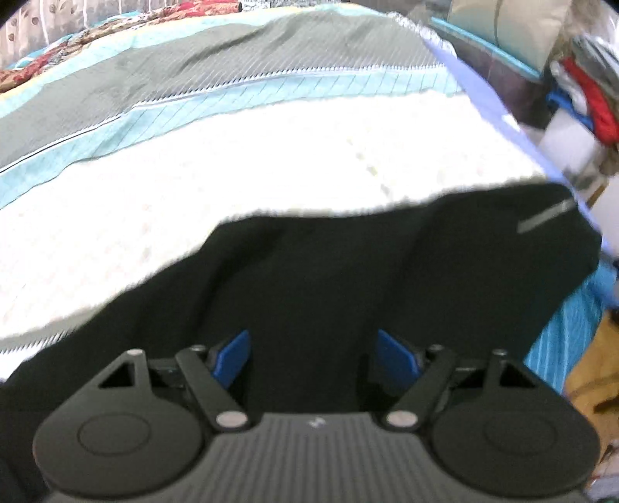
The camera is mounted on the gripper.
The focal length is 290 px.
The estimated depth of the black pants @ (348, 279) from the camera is 22 centimeters.
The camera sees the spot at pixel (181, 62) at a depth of 40 centimeters.
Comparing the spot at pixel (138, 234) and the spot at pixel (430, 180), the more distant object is the spot at pixel (430, 180).
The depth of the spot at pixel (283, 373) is 19 centimeters.
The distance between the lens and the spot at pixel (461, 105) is 46 centimeters.
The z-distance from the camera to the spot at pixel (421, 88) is 47 centimeters.
